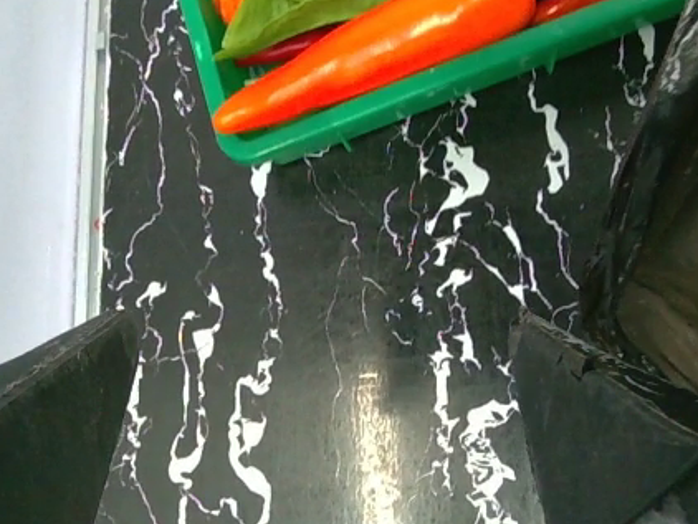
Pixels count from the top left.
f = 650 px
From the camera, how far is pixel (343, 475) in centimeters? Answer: 37.3 centimetres
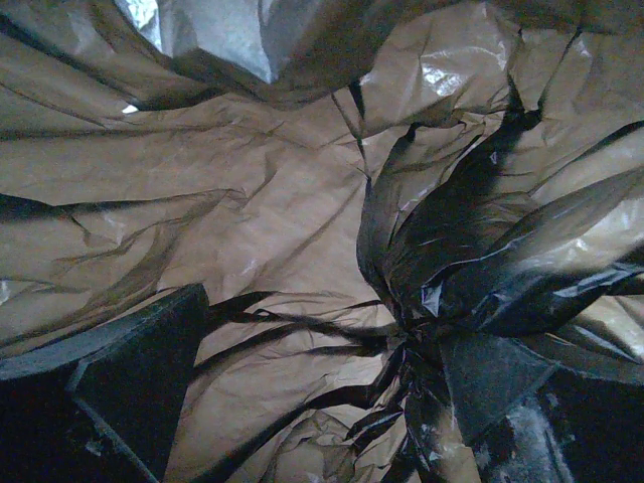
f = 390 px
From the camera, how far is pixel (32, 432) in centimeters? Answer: 6.2 centimetres
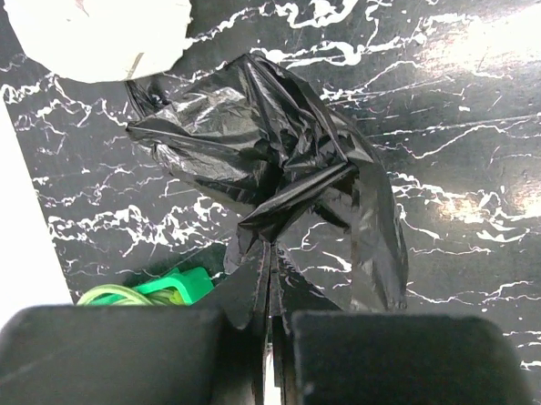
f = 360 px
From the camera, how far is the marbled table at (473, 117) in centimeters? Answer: 29.8 centimetres
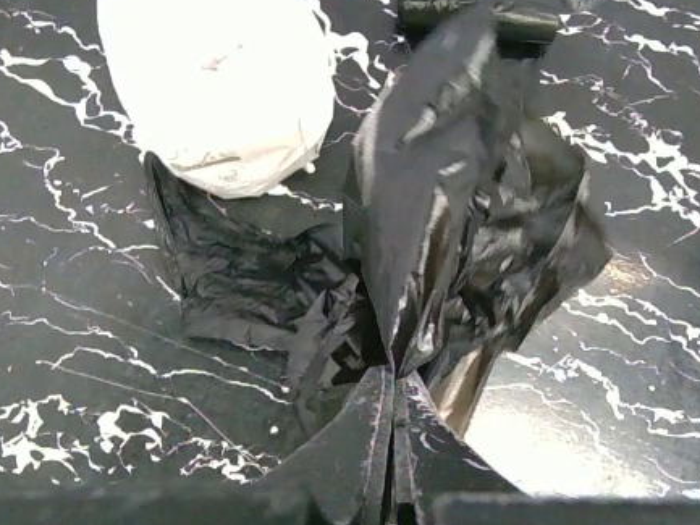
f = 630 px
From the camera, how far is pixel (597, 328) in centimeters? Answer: 43.6 centimetres
